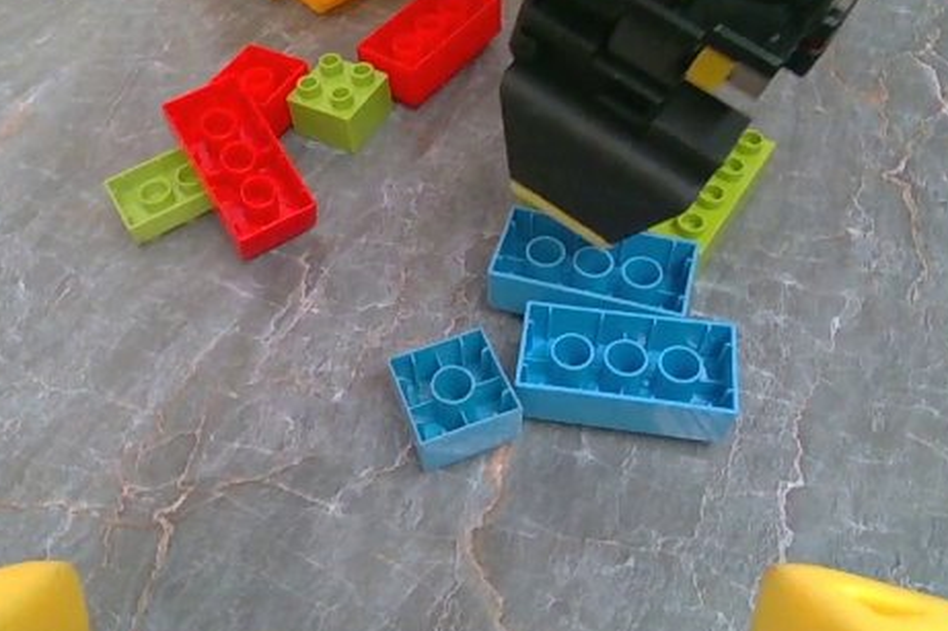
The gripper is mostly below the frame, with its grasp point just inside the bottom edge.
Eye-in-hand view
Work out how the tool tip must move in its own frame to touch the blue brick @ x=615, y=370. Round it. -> right by 6 cm, down by 5 cm and forward by 14 cm
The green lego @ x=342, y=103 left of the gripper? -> yep
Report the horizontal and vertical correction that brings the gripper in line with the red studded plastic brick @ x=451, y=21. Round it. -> right by 1 cm and up by 3 cm
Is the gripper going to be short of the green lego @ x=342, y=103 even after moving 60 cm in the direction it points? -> nope
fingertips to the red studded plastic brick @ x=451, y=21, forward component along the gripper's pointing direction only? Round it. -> about 30 cm
